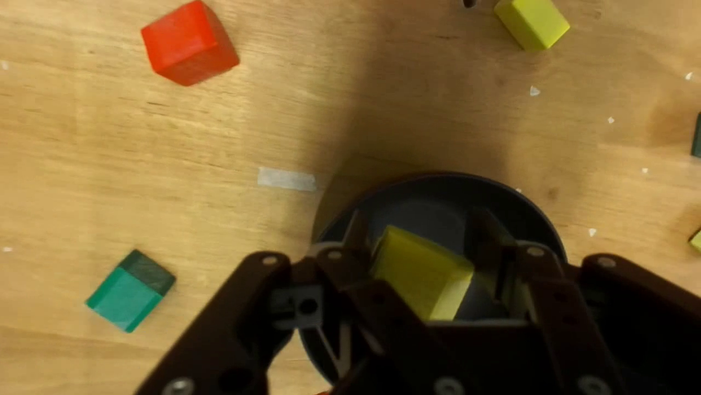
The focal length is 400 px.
**Question:** What distance is the yellow block at (422, 275) from the camera at (meters)? Reply in plain English.
**Answer:** From where the picture was taken, the yellow block at (422, 275) is about 0.153 m away.

**Question:** How far apart, point to point, are the spot at pixel (446, 302) and the black bowl at (515, 206) (meters)? Reply in plain English.
**Answer:** The actual distance between the spot at pixel (446, 302) and the black bowl at (515, 206) is close to 0.118 m.

**Question:** Compute the depth difference, the spot at pixel (676, 276) minus the small white strip at (287, 180). Answer in meters. Reply in plain English.
**Answer:** Seen from the camera, the spot at pixel (676, 276) lies further off than the small white strip at (287, 180) by about 0.044 m.

